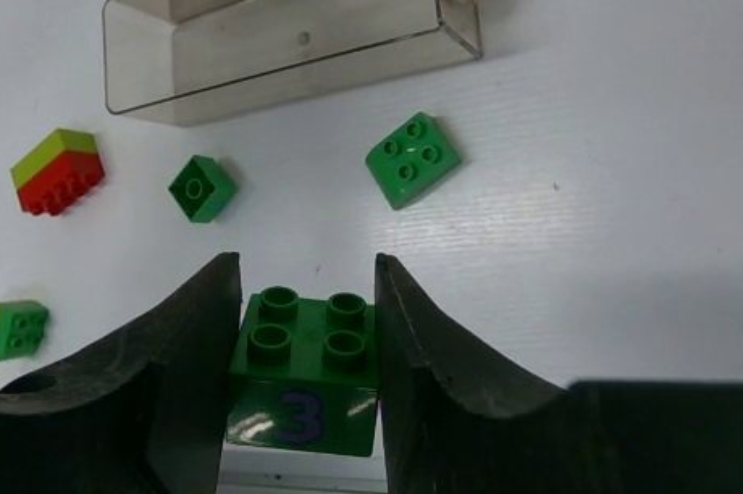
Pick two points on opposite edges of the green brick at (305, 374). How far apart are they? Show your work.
Physical size ≈ 3.3 cm
Edges: (298, 449), (312, 301)
Size in pixels = √((312 - 298)² + (449 - 301)²) = 149 px
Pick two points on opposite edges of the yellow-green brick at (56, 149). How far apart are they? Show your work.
Physical size ≈ 6.9 cm
Edges: (11, 170), (91, 134)
Size in pixels = √((91 - 11)² + (170 - 134)²) = 88 px
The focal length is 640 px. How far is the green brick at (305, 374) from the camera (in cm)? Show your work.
Depth = focal length × physical size / size in pixels = 640 × 3.3 / 149 = 14.2 cm
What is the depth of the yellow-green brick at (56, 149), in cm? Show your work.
Depth = focal length × physical size / size in pixels = 640 × 6.9 / 88 = 50.2 cm
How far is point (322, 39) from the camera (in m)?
0.393
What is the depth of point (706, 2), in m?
0.289
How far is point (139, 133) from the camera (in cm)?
46.8
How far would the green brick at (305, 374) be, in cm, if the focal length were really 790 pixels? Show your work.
Depth = focal length × physical size / size in pixels = 790 × 3.3 / 149 = 17.5 cm
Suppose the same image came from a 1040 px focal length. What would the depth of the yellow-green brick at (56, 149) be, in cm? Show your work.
Depth = focal length × physical size / size in pixels = 1040 × 6.9 / 88 = 81.5 cm
